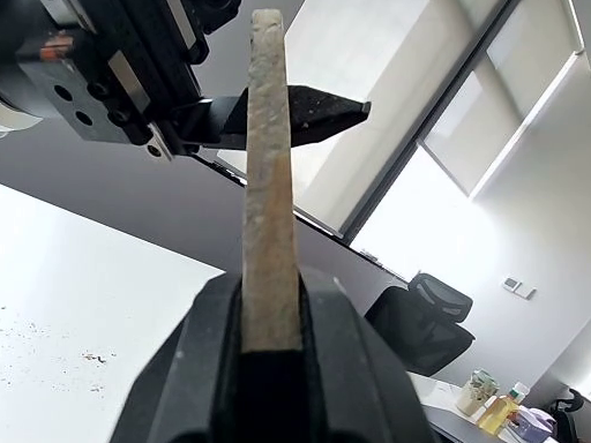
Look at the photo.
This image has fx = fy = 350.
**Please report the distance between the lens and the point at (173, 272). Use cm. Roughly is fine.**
79 cm

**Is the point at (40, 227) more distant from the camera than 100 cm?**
No

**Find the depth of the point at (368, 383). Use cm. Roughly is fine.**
6 cm

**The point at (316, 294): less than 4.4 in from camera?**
Yes

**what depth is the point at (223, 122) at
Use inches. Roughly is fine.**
7 in

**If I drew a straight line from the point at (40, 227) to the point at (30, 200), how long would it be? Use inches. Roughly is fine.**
5 in

